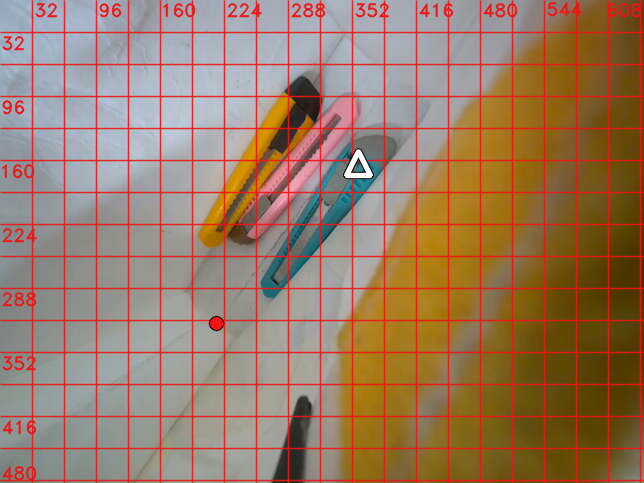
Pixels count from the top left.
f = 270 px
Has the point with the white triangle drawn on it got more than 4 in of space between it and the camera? yep
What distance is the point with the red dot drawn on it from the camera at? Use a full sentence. From where the picture was taken, the point with the red dot drawn on it is about 11.2 in away.
